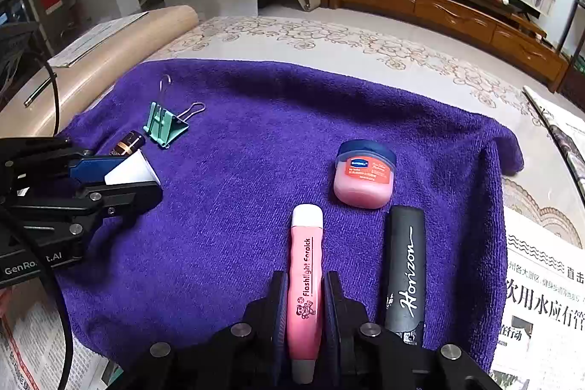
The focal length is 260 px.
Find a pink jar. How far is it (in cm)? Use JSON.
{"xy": [365, 165], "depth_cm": 14.2}
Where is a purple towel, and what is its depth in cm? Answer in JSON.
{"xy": [177, 275], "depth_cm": 13.2}
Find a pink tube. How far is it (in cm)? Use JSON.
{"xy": [304, 308], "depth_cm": 11.0}
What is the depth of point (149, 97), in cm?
21.1
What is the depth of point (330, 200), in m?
0.153
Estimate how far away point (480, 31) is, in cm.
112.1
